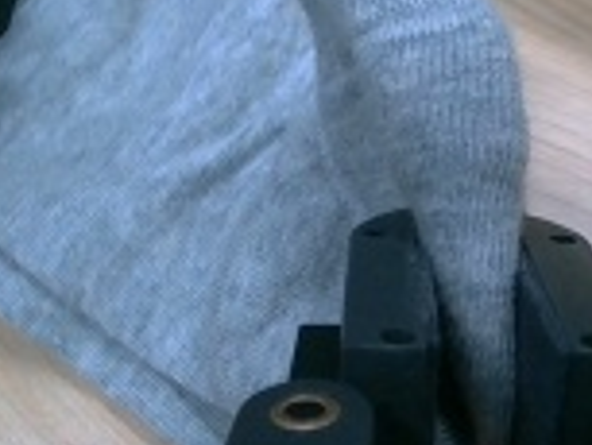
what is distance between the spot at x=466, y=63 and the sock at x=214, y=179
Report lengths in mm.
56 millimeters
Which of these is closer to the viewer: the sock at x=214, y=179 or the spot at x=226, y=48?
the sock at x=214, y=179
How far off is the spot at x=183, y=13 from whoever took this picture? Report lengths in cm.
17.2 centimeters
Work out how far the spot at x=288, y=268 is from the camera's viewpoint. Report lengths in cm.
11.7 centimeters
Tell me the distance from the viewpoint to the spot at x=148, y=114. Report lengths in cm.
15.4 centimeters
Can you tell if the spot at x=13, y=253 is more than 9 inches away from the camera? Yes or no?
no
